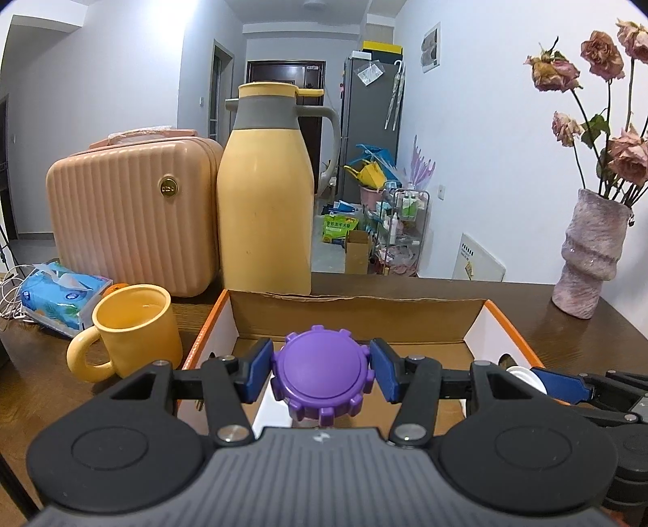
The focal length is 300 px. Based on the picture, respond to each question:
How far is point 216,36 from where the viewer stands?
2486 millimetres

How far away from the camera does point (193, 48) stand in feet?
6.74

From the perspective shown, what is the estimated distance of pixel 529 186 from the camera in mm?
891

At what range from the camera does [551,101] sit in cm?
68.8

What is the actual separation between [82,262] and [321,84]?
4.38 m

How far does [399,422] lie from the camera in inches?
2.53

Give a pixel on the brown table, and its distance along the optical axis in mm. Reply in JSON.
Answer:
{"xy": [567, 344], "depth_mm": 370}

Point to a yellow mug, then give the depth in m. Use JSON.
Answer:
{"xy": [135, 328], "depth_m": 0.248}

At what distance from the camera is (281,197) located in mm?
377

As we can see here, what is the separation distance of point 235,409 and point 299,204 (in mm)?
350

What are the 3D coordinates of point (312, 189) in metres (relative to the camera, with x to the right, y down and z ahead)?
(-0.014, -0.113, 0.412)

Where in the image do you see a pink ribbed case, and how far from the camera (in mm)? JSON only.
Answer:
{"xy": [133, 214], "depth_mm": 358}

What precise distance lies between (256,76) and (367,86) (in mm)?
2227

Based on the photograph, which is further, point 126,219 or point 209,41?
point 209,41

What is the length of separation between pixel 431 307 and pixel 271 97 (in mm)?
328

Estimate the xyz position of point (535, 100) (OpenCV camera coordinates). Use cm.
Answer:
(77.6, -62.1, 77.1)

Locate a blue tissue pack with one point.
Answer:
[61,295]

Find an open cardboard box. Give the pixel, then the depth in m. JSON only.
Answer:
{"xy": [356, 320], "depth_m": 0.358}

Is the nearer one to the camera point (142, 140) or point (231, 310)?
point (231, 310)

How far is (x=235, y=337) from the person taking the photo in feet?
1.17

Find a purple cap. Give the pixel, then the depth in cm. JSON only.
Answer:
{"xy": [321, 379], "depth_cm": 12.5}

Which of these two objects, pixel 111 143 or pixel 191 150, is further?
pixel 111 143

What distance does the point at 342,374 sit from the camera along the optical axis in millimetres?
126
